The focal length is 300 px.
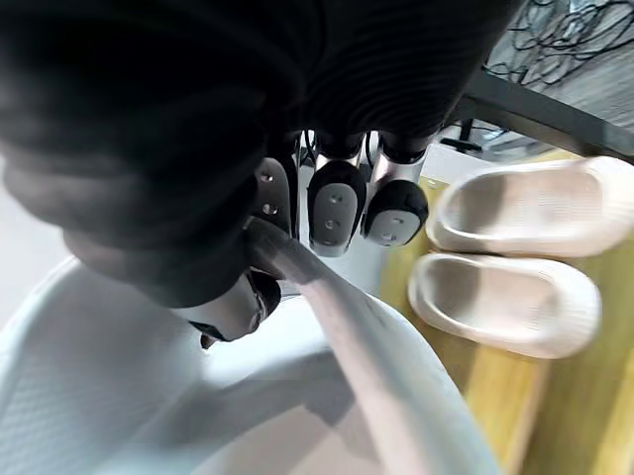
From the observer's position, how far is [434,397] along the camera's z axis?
7.9cm

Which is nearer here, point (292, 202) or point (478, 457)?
point (478, 457)

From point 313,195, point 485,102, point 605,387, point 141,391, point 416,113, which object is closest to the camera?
point 416,113

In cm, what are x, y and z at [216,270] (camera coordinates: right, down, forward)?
(-2.1, 0.5, 6.7)

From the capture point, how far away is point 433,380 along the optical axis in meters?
0.087

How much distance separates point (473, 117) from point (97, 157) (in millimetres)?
276

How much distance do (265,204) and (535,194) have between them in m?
0.301

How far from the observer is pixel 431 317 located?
38.8 centimetres

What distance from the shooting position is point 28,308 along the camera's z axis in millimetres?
97

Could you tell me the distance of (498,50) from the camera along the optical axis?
1.040 metres

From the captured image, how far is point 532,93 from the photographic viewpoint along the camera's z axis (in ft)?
0.834

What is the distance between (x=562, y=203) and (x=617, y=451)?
30.8 centimetres

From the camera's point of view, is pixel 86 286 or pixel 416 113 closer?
pixel 416 113

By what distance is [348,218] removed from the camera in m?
0.110

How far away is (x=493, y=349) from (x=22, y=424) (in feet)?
1.273

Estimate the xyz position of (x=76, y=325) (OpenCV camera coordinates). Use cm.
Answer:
(-8.1, 2.7, 10.5)

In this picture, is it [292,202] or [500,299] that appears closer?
[292,202]

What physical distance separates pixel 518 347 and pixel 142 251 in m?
0.332

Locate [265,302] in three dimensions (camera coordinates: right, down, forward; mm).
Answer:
(-15, 18, 103)

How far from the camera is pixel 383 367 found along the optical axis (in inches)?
2.90

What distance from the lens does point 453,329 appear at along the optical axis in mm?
355

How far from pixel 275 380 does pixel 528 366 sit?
278 millimetres

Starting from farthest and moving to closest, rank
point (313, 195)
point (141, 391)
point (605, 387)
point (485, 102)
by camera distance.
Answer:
point (605, 387) > point (485, 102) > point (141, 391) > point (313, 195)
